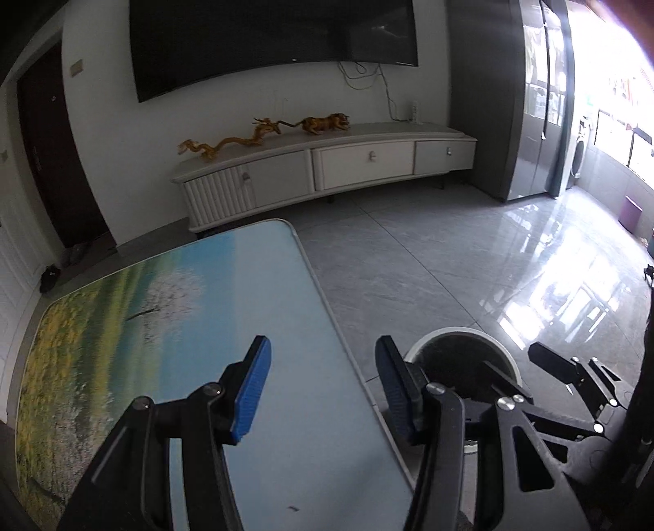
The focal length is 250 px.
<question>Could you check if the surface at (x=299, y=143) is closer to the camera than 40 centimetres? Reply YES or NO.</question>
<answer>NO</answer>
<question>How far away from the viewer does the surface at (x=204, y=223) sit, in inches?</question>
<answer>42.3 inches</answer>
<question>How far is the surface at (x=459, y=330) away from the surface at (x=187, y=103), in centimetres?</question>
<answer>140.8 centimetres</answer>
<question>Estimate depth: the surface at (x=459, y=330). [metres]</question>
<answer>0.434 metres</answer>
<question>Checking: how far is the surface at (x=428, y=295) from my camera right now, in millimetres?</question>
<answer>850 millimetres</answer>
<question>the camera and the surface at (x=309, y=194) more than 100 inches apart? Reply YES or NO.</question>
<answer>NO</answer>
